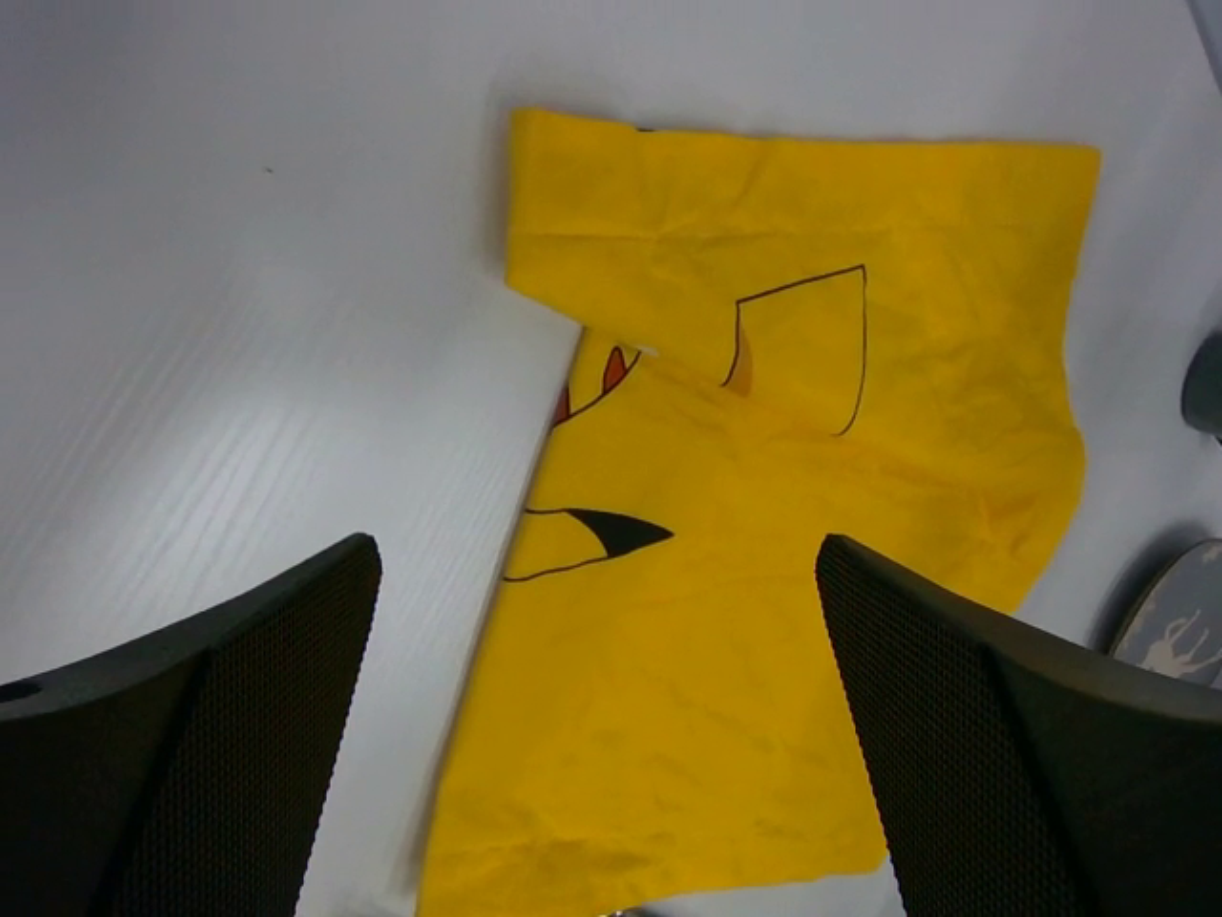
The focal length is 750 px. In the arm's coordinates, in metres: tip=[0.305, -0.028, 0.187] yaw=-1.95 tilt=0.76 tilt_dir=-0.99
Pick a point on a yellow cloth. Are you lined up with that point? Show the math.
Yellow cloth: at (842, 310)
Where the gripper would land if lowered vertically: (391, 402)
Gap right in the picture: about 0.218 m
Gap up in the picture: about 0.029 m
Picture right, in the arm's axes = (cos(yaw), sin(yaw)) = (cos(-1.95), sin(-1.95)) = (-0.370, -0.929)
Picture up, in the arm's axes = (-sin(yaw), cos(yaw)) = (0.929, -0.370)
Move = gap right * picture right + gap up * picture up = 0.218 * (-0.370, -0.929) + 0.029 * (0.929, -0.370) = (-0.054, -0.213) m
New position = tip + move = (0.305, -0.028) + (-0.054, -0.213) = (0.251, -0.241) m
Length of the move = sqrt((-0.054)^2 + (-0.213)^2) = 0.220 m
Lined up (within 0.02 m)? 0.220 >= 0.02, so no
